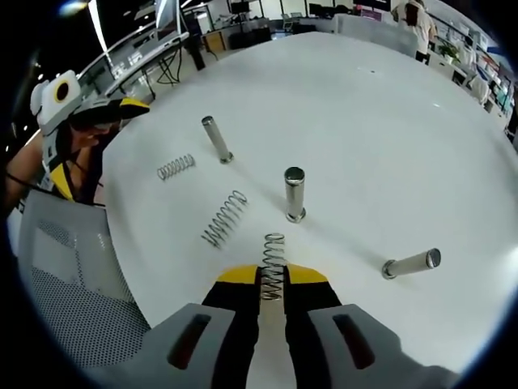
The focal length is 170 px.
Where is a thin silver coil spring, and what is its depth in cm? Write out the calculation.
Location: (225, 219)
Endpoints: (210, 242), (243, 194)
Apparent size = sqrt((243 - 210)**2 + (242 - 194)**2) = 58 px
Actual size ~ 5.4 cm
Depth = focal length * actual size / apparent size = 170 * 5.4 / 58 = 15.8 cm
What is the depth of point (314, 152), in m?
0.17
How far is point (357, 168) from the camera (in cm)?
15.4
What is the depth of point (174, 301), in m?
0.12
